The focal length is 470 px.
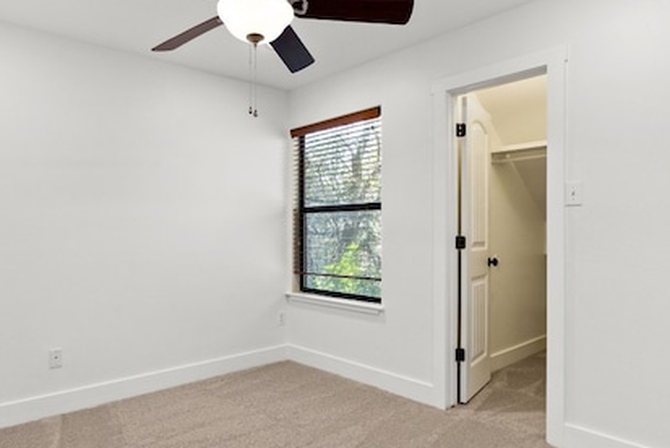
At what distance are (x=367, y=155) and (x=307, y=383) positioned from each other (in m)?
1.84

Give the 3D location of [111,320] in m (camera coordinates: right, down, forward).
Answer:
(-1.57, 0.68, 3.16)

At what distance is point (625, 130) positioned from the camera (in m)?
2.40

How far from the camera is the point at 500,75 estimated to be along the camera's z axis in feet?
9.28

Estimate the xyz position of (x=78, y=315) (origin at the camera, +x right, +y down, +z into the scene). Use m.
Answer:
(-1.72, 0.62, 3.02)

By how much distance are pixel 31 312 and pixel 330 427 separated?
199cm

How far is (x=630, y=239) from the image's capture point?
237 cm

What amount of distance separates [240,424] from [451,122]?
2.32m

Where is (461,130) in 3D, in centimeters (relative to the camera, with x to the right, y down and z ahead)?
(82, -61, 319)

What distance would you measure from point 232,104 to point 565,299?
2.83 meters

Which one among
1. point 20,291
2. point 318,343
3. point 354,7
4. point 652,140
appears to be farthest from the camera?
point 318,343

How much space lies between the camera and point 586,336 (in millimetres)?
2499

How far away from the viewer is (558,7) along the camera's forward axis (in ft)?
8.61

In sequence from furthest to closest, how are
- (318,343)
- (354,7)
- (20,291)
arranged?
(318,343), (20,291), (354,7)

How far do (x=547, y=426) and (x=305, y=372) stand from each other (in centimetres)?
187

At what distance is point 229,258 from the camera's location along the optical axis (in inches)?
151

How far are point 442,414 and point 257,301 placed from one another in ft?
5.91

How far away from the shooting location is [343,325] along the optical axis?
3.77 m

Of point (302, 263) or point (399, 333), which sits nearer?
point (399, 333)

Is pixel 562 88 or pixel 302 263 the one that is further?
pixel 302 263

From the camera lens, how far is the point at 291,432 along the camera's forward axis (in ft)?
8.75

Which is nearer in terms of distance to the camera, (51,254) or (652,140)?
(652,140)

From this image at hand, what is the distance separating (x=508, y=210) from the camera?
4.17m
